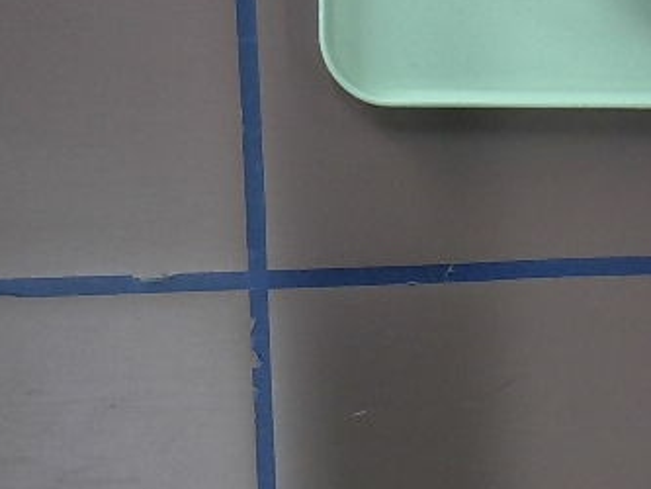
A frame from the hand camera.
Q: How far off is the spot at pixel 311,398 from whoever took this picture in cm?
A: 48.0
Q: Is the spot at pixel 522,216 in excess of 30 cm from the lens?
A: Yes.
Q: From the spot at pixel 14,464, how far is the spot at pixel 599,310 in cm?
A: 31.9
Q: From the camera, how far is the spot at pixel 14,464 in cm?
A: 48.0
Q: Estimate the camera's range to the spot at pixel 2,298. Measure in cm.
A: 47.2
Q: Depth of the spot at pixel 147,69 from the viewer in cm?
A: 46.3
